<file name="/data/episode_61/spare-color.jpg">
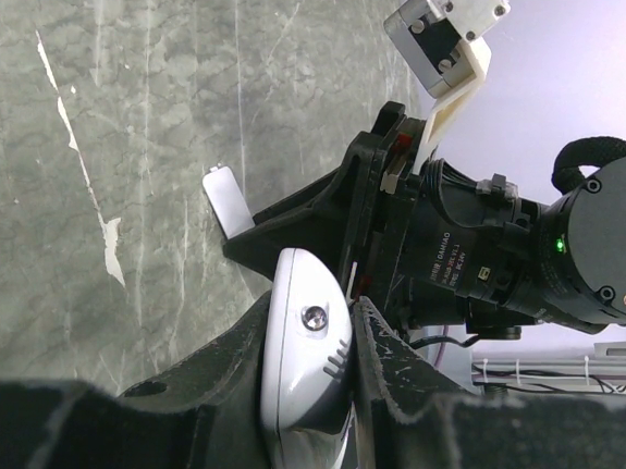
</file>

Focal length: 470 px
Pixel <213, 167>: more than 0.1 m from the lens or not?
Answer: Yes
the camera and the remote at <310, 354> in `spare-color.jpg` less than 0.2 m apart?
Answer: Yes
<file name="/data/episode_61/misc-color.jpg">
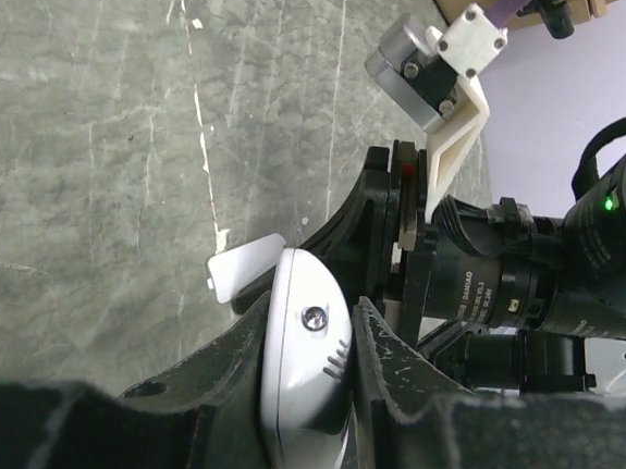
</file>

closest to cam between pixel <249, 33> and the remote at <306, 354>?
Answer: The remote at <306, 354>
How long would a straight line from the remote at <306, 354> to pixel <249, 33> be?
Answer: 0.270 m
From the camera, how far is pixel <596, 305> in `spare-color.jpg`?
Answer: 0.160 m
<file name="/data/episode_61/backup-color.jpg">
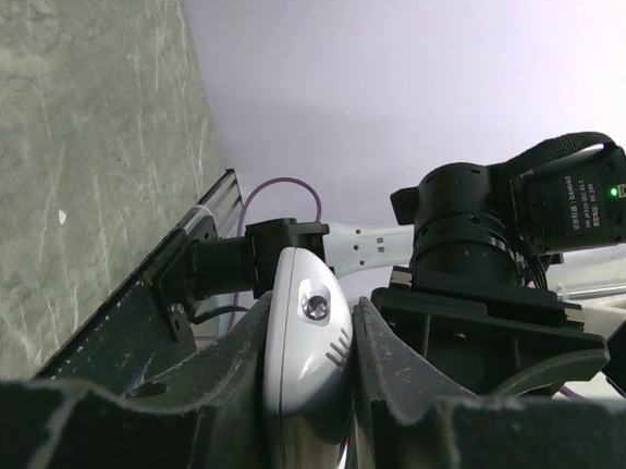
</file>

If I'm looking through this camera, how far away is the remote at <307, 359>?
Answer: 0.096 m
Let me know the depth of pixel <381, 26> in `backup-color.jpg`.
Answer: 0.692 m
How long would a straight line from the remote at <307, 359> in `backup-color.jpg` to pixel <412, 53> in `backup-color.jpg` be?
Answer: 0.694 m
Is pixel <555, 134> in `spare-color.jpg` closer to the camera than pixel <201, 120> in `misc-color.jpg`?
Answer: No
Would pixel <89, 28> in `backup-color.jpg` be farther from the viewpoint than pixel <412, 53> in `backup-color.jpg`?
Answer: No
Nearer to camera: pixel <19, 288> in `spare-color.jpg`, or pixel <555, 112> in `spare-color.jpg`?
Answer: Pixel <19, 288> in `spare-color.jpg`
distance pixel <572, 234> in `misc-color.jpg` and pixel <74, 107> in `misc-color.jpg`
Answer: 0.221 m
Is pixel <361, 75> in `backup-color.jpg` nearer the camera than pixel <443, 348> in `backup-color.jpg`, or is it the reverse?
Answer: Pixel <443, 348> in `backup-color.jpg`
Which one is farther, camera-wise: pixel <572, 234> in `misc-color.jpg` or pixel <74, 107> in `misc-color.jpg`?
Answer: Pixel <74, 107> in `misc-color.jpg`
